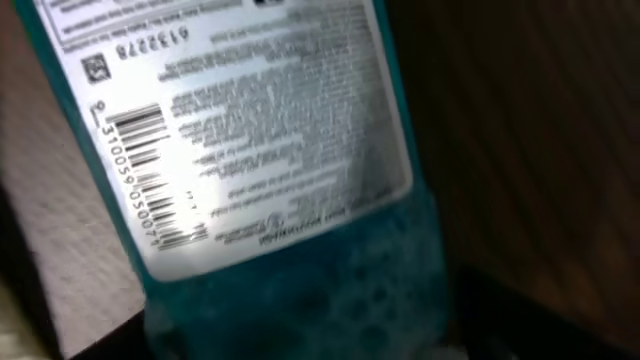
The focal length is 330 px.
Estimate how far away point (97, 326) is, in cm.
9.7
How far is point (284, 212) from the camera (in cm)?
6.8
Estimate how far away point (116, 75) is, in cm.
6.0
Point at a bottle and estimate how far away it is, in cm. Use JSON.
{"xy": [232, 100], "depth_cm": 6.3}
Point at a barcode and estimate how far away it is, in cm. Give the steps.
Location: (141, 125)
Endpoints: (132, 110), (182, 244)
Size in pixels = sqrt((182 - 132)**2 + (244 - 110)**2) = 143 px
True size ~ 2.8 cm
Depth = focal length * true size / size in pixels = 330 * 2.8 / 143 = 6.5 cm
